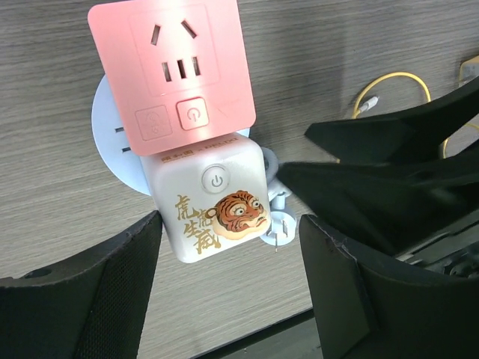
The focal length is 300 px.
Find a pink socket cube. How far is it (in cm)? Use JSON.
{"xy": [174, 55], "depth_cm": 12.1}
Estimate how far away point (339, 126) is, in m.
0.216
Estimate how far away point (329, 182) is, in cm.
16.7
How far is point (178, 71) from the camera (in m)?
0.123
